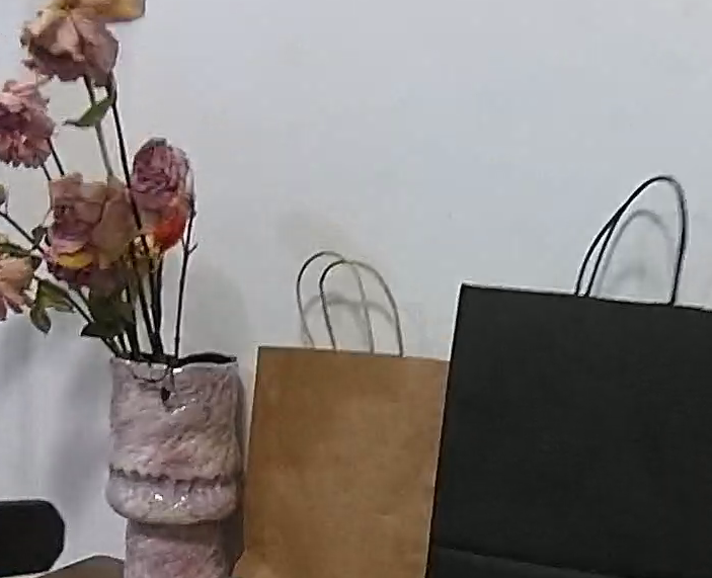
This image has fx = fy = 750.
* **the spot at (701, 370) camera distance:** 478 millimetres.
* **which nearer the spot at (159, 191) vs the spot at (195, 544):** The spot at (159, 191).
* **the spot at (511, 8) z-depth:** 668 millimetres.
* **the spot at (281, 382) range from camera:** 702 millimetres.
* **the spot at (160, 234) to the spot at (511, 8) straight line:** 381 millimetres.
